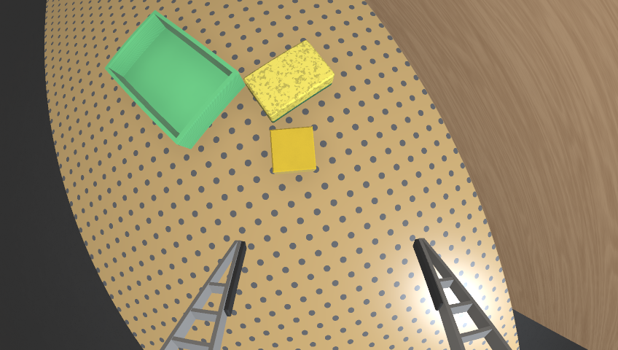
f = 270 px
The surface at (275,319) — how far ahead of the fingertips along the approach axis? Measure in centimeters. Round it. The surface at (275,319): 9 centimeters.
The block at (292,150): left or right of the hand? My answer: left.
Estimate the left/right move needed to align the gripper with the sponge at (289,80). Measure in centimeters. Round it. 4 centimeters left to line up with the sponge at (289,80).
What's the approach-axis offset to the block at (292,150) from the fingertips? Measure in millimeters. It's 167 millimeters.
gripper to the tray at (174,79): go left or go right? For the tray at (174,79), it's left.
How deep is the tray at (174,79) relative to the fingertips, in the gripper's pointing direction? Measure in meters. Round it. 0.26 meters forward.
